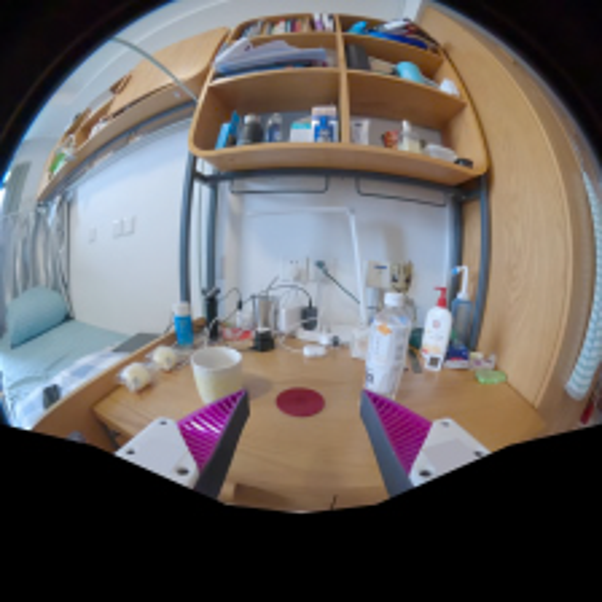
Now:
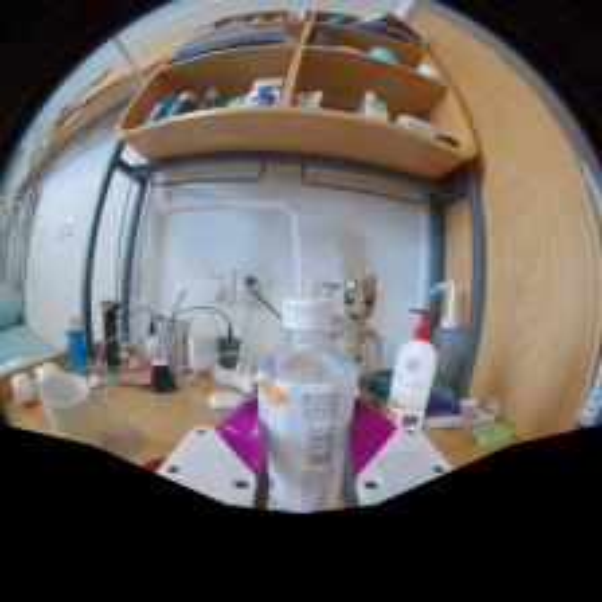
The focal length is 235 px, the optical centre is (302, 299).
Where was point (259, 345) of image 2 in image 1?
[329, 311]
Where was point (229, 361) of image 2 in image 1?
[311, 324]
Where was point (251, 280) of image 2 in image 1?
[320, 263]
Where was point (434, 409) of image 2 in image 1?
[450, 356]
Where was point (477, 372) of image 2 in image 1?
[483, 333]
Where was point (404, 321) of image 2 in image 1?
[431, 292]
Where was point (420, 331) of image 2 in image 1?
[441, 301]
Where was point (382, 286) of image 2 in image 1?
[417, 267]
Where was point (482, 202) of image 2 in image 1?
[490, 207]
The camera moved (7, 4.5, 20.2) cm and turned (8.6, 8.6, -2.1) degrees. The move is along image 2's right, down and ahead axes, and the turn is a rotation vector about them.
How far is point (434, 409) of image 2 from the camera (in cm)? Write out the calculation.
In image 1: (450, 356)
Lens distortion: too large to triangulate
Depth ≈ 32.7 cm
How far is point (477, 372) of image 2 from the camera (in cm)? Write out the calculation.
In image 1: (483, 333)
Lens distortion: too large to triangulate
Depth ≈ 36.6 cm
